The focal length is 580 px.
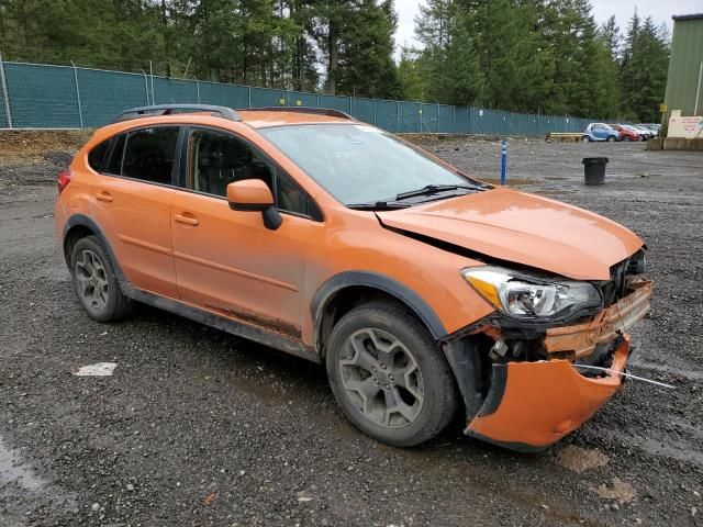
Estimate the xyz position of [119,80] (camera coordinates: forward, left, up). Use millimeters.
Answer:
(21641, 8638, 6800)

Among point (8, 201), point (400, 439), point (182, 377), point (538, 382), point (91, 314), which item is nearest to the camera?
point (538, 382)

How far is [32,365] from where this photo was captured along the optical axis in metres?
4.10

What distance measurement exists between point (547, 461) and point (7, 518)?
252cm

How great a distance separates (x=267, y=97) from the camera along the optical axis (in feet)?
97.8

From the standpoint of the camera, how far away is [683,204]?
1096 cm

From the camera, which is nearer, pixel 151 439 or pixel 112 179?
pixel 151 439

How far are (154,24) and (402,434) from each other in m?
41.0

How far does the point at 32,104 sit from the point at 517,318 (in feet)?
66.6

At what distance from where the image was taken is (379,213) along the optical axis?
311 centimetres

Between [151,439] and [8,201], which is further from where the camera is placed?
[8,201]

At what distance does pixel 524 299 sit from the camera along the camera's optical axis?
101 inches

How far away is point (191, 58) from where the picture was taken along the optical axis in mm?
37000

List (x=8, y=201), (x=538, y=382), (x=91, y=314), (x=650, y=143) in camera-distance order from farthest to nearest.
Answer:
(x=650, y=143)
(x=8, y=201)
(x=91, y=314)
(x=538, y=382)

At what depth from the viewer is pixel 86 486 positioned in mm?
2752

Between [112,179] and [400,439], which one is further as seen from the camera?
[112,179]

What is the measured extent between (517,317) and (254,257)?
5.39 feet

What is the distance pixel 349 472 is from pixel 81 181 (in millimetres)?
3439

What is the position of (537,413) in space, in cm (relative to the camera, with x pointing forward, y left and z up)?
(255, -81, -66)

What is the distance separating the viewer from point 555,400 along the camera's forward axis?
2504 mm

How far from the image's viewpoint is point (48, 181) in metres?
14.9

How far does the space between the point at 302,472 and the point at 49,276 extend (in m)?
4.70

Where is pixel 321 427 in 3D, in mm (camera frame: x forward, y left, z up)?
(3256, 169, -919)
